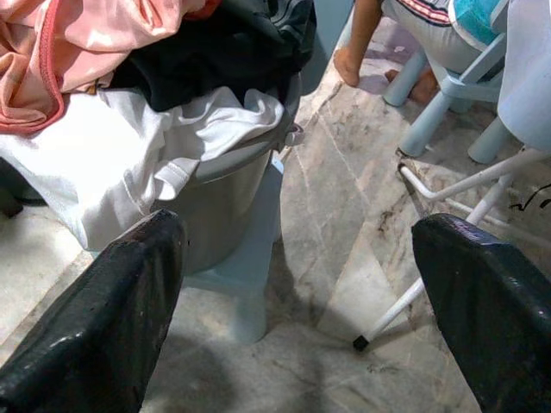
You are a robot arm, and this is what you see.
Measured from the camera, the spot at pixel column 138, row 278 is 66 mm away.
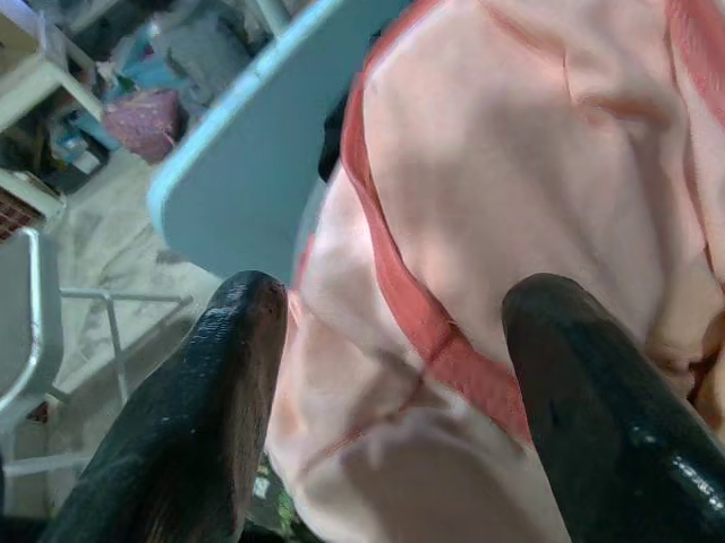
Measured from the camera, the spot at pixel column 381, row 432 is 127 mm away.
